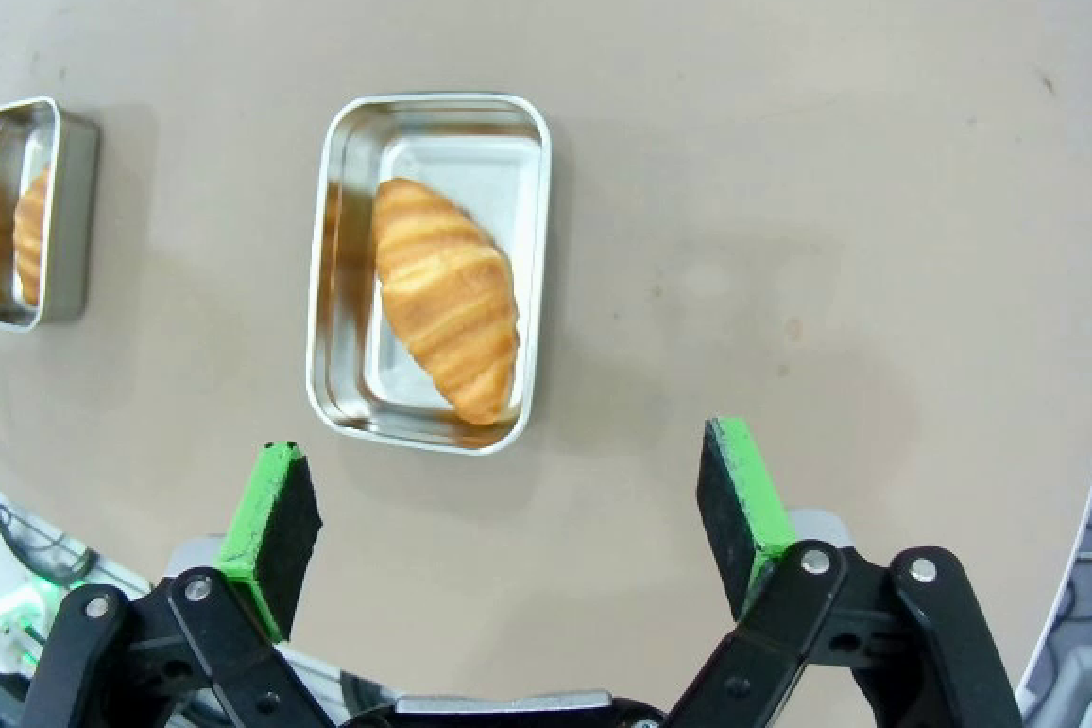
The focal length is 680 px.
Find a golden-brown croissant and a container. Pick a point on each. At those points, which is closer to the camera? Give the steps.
Golden-brown croissant: pixel (444, 275), depth ≈ 34.9 cm
Container: pixel (478, 150), depth ≈ 39.3 cm
Compare the depths: 34.9 < 39.3
Closer: golden-brown croissant
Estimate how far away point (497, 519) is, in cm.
38.9
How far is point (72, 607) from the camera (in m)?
0.081
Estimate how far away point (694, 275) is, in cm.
36.0
